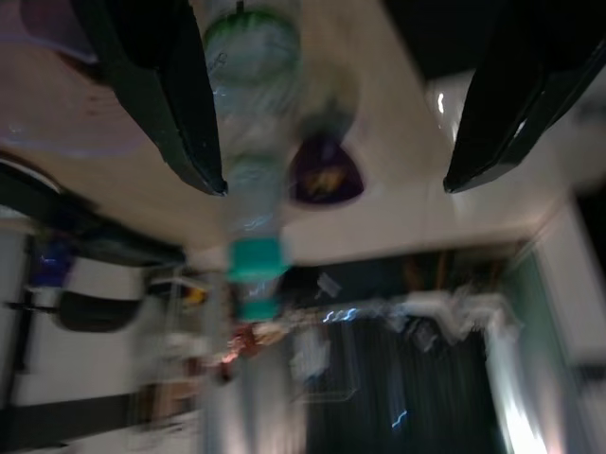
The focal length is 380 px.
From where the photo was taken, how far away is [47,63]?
30.5cm

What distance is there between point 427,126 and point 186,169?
41.0 cm

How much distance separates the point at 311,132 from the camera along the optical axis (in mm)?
425

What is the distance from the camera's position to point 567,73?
0.064 m

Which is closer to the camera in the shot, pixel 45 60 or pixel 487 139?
pixel 487 139

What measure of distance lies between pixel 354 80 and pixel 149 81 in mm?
322

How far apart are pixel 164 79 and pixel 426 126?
426 millimetres

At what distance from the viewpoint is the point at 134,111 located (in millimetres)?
70

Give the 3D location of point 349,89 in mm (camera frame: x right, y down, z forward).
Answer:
(44, -141, 365)

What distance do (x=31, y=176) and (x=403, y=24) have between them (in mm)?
500

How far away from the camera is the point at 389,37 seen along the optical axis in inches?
12.03

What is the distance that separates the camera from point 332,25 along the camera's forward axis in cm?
28.5

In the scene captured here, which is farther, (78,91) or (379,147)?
(379,147)

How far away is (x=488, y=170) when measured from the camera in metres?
0.087

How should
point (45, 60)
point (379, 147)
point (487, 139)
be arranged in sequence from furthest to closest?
point (379, 147)
point (45, 60)
point (487, 139)

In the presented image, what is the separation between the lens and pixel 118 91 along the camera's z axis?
6.7cm

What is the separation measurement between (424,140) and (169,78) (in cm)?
45.3

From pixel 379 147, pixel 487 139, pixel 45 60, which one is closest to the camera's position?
pixel 487 139

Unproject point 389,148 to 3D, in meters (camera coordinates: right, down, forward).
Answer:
(0.110, -0.112, 0.487)

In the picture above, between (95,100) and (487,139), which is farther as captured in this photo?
(95,100)

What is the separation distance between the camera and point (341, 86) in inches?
14.10

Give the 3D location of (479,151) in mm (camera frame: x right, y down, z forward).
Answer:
(41, -20, 88)
